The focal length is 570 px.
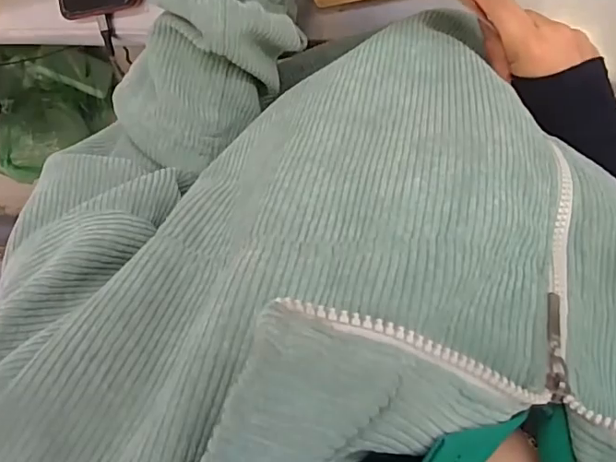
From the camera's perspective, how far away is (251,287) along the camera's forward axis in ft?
0.684

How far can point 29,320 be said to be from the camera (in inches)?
8.50

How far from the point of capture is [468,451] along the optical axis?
163mm

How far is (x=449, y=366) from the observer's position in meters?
0.159

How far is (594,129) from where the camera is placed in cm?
30.9

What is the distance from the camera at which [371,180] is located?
23.6 cm

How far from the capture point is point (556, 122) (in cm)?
30.3

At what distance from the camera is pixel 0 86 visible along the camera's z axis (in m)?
1.176
